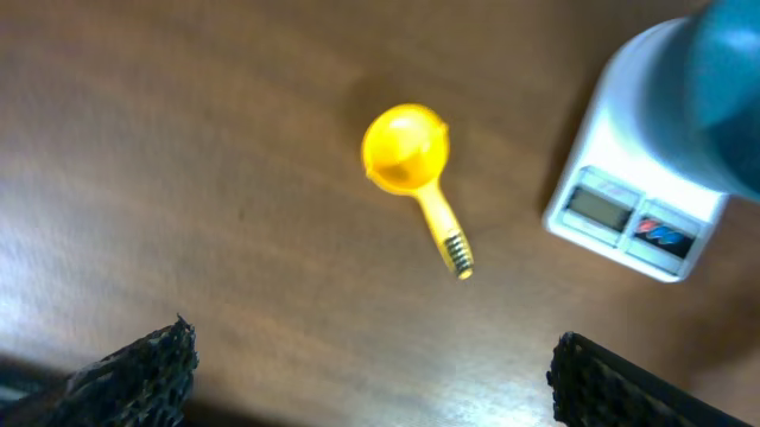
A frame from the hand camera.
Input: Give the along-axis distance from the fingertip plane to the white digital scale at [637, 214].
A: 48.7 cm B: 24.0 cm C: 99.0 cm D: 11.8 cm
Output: B
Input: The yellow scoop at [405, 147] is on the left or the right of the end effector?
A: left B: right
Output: B
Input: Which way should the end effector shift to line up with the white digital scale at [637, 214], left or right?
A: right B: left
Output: A
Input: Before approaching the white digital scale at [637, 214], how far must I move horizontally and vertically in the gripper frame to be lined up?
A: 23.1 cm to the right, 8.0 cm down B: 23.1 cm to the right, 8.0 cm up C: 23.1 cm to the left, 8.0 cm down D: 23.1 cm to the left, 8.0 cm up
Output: A
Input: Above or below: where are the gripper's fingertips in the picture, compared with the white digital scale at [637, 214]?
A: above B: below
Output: B
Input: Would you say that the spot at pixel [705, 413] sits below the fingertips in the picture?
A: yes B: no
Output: A
